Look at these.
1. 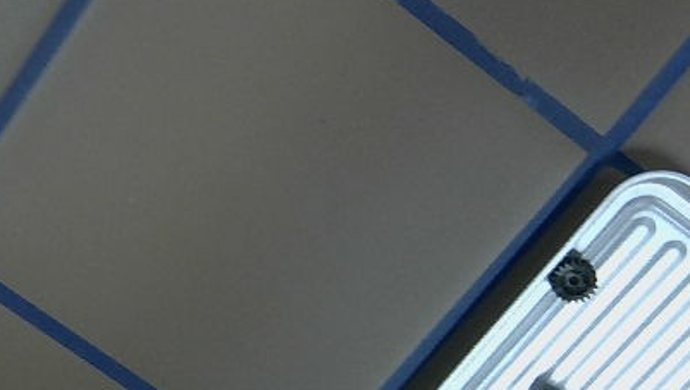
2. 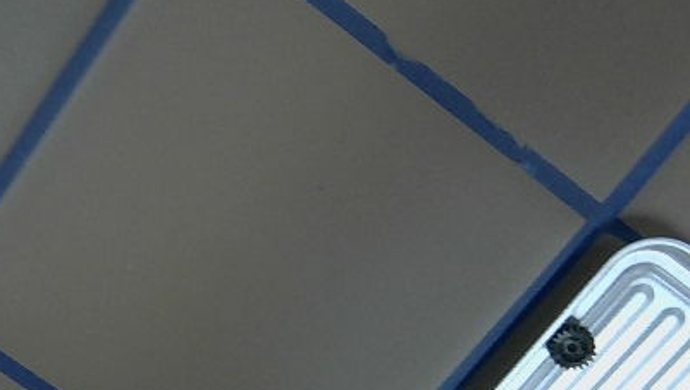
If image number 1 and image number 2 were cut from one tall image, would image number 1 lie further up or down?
Down.

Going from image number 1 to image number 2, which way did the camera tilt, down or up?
Up.

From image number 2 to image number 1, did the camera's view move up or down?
Down.

